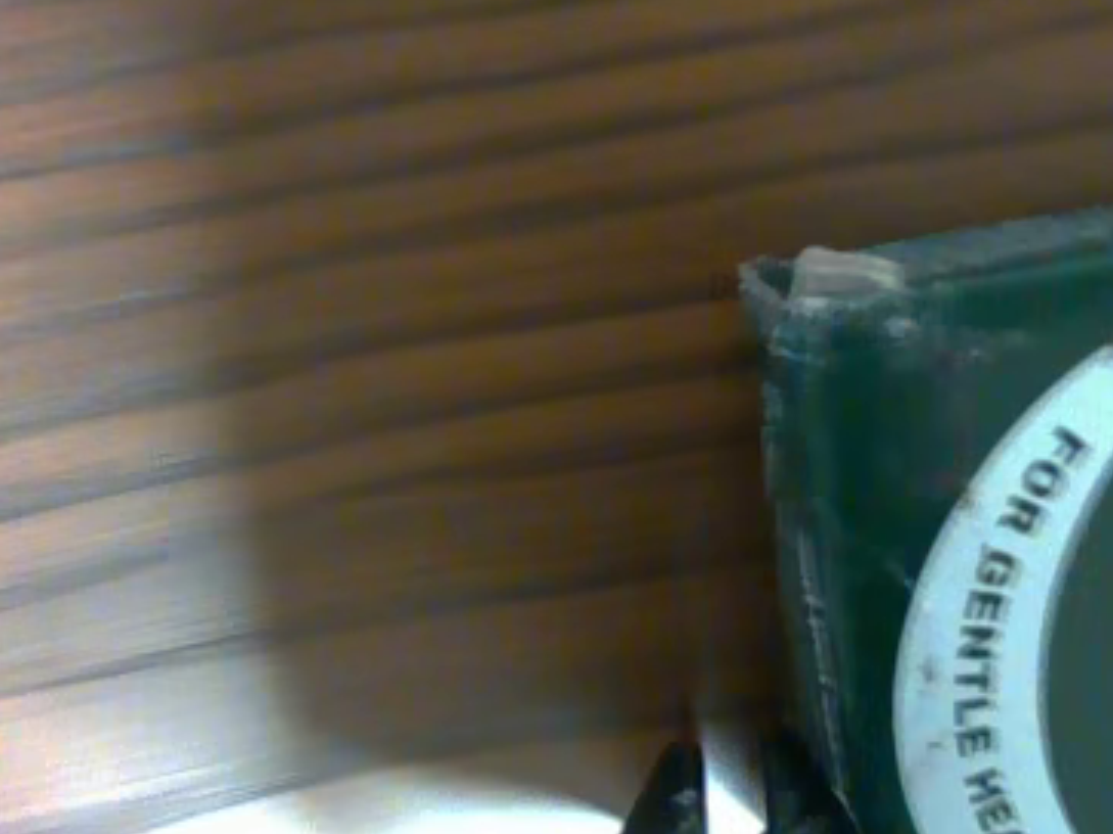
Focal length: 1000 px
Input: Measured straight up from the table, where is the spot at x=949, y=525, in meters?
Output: about 0.020 m
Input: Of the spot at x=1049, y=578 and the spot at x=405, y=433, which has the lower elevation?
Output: the spot at x=405, y=433
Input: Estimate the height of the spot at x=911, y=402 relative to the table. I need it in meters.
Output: about 0.019 m
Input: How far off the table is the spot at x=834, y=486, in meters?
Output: about 0.018 m
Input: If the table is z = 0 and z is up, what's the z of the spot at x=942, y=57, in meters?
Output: about 0.000 m
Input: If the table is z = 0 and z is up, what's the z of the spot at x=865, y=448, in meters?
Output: about 0.019 m
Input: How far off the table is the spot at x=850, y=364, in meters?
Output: about 0.018 m
